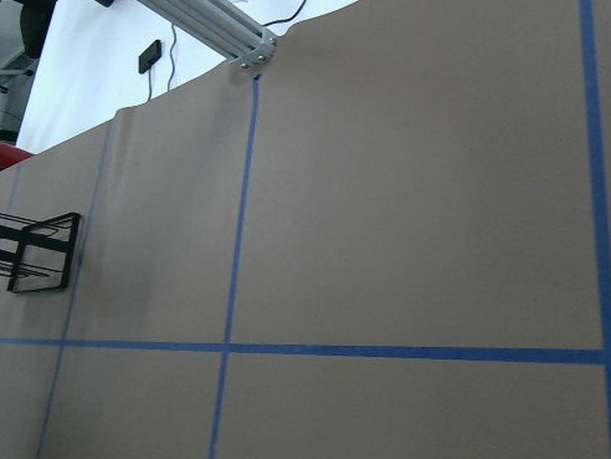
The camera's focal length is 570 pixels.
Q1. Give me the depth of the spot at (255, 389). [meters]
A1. 0.596 m

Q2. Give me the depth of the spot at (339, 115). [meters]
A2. 0.628 m

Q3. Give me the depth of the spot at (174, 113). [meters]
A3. 0.874 m

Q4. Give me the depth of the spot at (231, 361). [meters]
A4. 0.633 m

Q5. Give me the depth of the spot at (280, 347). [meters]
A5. 0.590 m

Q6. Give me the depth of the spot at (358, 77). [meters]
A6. 0.625 m

